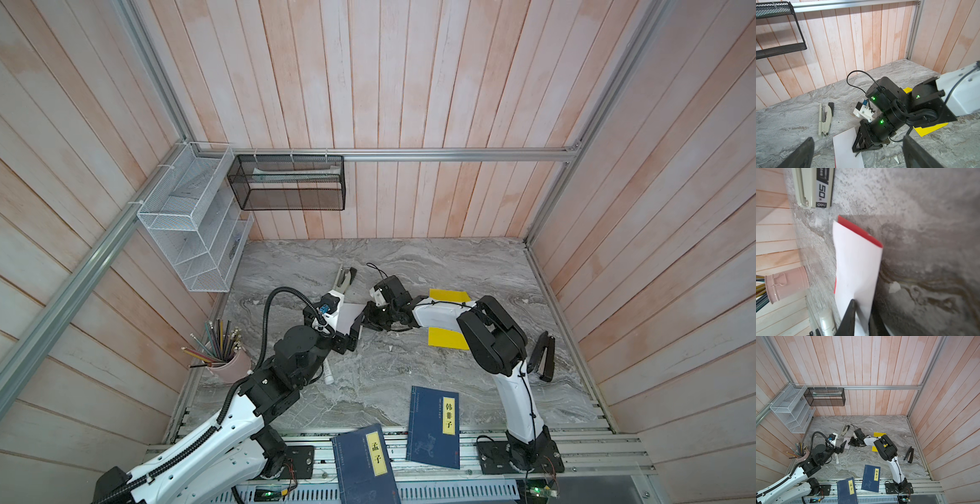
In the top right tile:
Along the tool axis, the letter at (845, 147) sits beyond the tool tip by 149 millimetres.
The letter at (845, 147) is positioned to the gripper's left.
